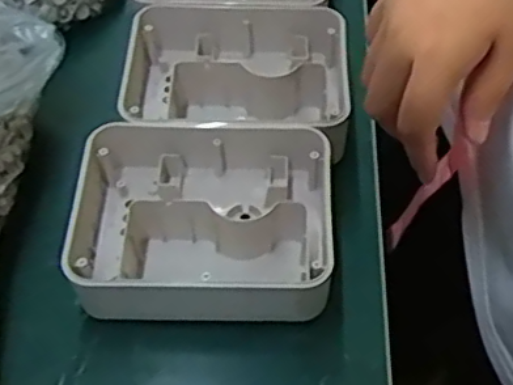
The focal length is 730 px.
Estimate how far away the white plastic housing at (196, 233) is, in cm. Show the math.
Edges: (65, 235), (333, 235)
Actual size ≈ 14.0 cm
Size in pixels = 333 - 65 = 268 px
Depth = focal length · actual size / size in pixels = 730 · 14.0 / 268 = 38.1 cm
